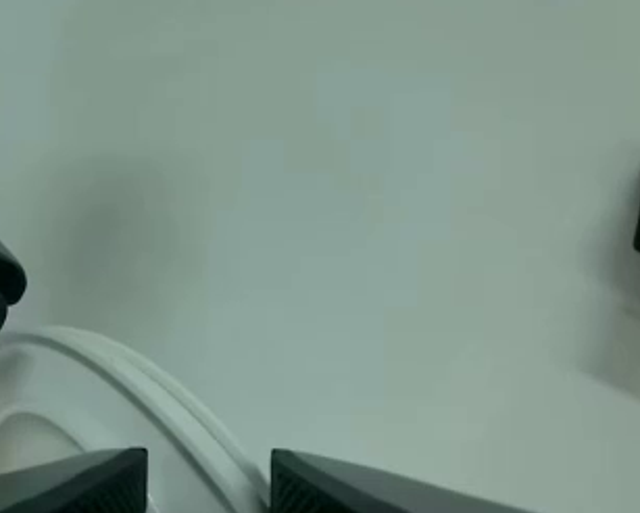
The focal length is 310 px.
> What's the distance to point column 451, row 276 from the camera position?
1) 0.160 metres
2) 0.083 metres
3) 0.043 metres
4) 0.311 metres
4)
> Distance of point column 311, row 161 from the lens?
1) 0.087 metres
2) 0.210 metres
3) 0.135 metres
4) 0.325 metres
4)
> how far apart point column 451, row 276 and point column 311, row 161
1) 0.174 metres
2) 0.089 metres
1)
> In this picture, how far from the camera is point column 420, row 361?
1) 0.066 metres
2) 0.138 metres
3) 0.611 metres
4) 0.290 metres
4)
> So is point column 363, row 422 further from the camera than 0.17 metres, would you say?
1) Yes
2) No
1)
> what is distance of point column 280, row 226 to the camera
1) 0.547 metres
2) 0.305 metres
2)
